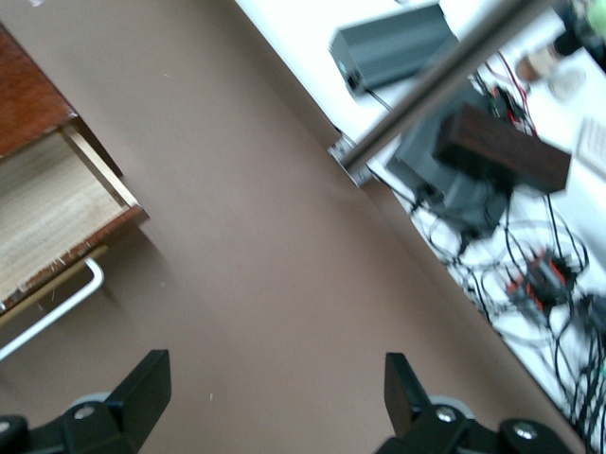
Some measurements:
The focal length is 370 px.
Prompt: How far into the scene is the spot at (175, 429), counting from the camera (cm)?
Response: 53.7

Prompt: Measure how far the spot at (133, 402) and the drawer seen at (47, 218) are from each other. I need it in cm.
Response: 41.4

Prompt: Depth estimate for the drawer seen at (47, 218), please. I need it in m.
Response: 0.437

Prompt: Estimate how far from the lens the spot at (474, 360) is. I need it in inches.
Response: 26.7

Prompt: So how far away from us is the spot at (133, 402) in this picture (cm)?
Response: 11.8

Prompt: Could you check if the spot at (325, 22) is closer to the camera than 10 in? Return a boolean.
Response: false

